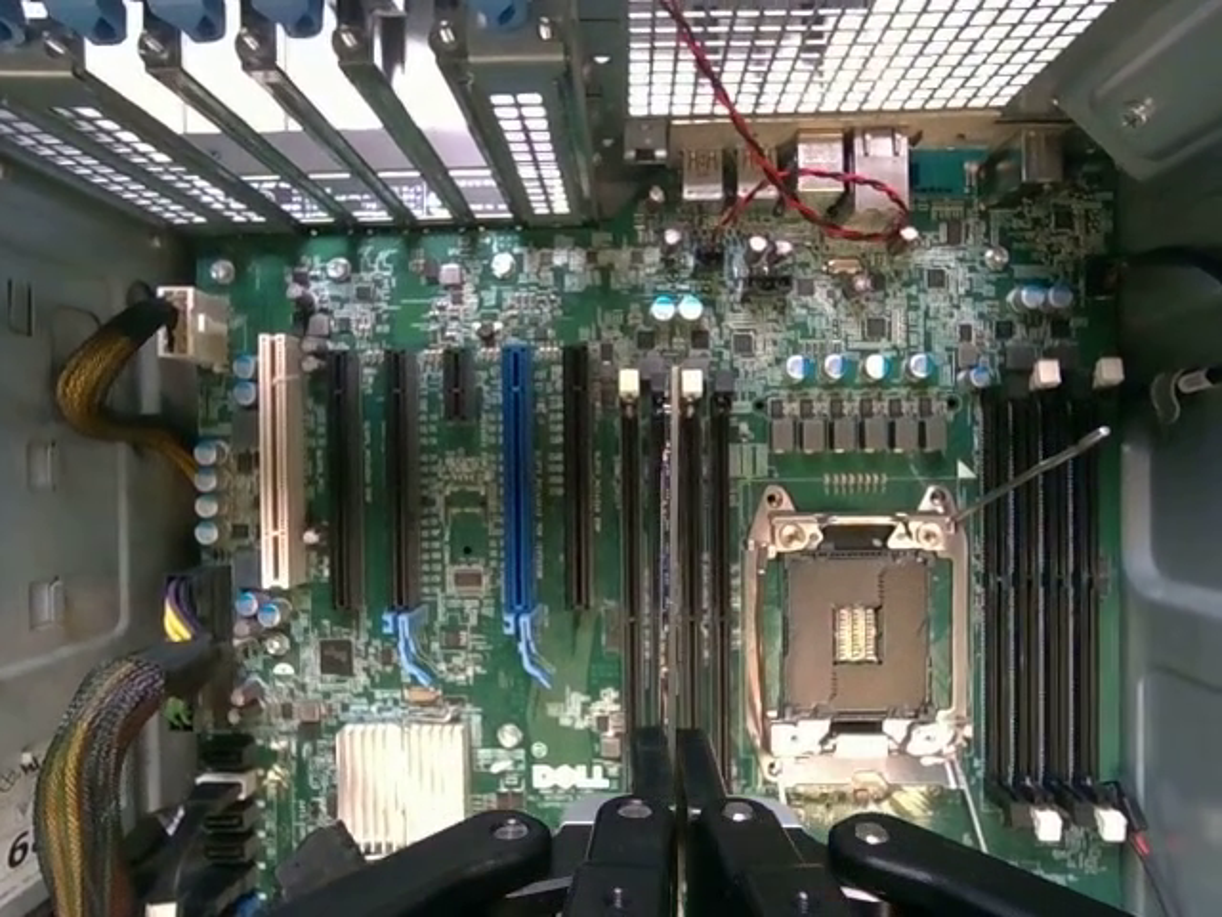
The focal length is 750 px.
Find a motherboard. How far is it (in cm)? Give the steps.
Position in the image: (558, 491)
Endpoints: (199, 526), (1117, 526)
Apparent size = 1117 − 199 = 918 px
True size ≈ 31.8 cm
Depth = focal length × true size ÷ apparent size = 750 × 31.8 ÷ 918 = 26.0 cm
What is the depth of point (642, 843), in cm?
9.2
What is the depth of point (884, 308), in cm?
26.1
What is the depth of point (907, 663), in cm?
26.0
